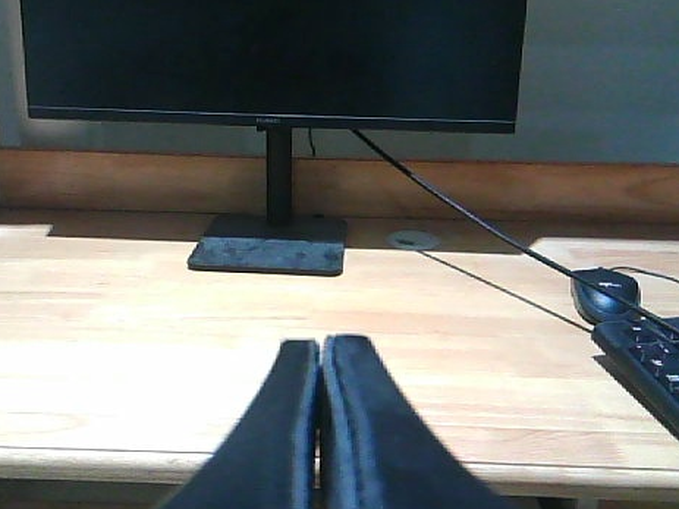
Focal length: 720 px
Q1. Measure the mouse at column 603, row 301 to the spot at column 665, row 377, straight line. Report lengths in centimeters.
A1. About 15.7 cm

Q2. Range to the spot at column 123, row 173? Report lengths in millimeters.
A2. About 978 mm

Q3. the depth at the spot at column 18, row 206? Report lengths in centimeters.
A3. About 99.2 cm

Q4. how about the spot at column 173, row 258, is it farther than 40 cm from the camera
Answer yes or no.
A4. Yes

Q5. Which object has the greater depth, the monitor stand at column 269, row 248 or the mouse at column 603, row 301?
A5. The monitor stand

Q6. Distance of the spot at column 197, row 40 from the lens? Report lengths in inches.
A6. About 30.2 in

